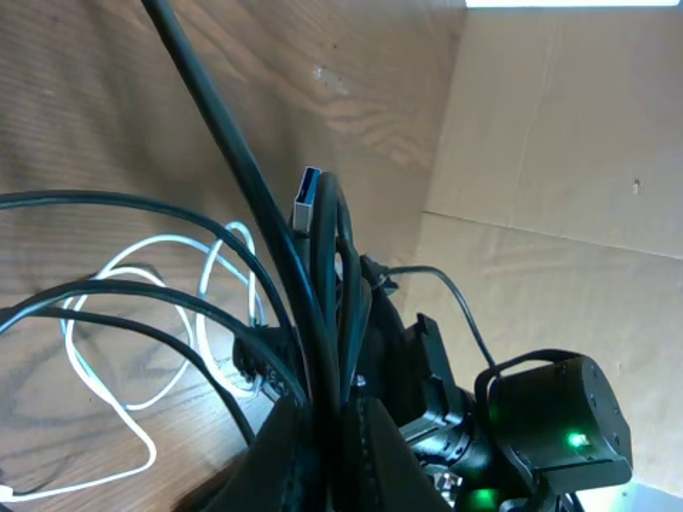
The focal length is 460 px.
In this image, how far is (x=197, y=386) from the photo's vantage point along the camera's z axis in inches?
15.81

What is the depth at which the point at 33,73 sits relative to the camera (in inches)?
8.81

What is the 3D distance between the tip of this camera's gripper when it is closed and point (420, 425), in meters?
0.15

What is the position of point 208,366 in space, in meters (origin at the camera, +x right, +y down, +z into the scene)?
(-0.118, 0.098, 0.407)

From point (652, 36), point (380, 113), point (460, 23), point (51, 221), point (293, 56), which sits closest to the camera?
point (51, 221)

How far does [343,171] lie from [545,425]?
39.0 centimetres

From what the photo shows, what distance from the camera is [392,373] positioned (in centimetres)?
25.5

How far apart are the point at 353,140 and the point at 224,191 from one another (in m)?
0.25

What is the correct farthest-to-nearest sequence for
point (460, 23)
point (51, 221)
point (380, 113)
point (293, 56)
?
point (460, 23) > point (380, 113) > point (293, 56) > point (51, 221)

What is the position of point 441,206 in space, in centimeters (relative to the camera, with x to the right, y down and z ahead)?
(20.2, -9.9, 93.9)

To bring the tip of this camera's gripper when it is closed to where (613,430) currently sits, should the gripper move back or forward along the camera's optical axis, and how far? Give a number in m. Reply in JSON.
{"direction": "forward", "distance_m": 0.156}

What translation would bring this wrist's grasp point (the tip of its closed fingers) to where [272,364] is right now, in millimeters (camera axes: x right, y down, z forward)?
(-29, 16, 115)

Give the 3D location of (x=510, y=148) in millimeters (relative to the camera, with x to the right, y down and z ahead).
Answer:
(320, -204, 883)

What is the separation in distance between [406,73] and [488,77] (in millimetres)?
287

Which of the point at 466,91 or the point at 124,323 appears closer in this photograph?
the point at 124,323

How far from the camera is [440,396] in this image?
23.9 centimetres

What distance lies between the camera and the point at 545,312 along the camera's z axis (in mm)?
867

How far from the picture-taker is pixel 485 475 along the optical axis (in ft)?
0.95

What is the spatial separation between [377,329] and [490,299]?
689 mm

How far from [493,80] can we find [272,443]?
95.2 centimetres

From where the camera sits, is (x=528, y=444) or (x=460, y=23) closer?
(x=528, y=444)

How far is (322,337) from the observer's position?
0.09 meters

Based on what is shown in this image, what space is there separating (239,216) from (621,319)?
28.66 inches

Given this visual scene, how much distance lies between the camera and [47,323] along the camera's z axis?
0.854 ft

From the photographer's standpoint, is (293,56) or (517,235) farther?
(517,235)

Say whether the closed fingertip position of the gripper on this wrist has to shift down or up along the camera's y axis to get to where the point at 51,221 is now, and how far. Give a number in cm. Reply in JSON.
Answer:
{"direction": "up", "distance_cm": 5.3}

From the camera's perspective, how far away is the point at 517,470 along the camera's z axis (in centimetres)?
28.1
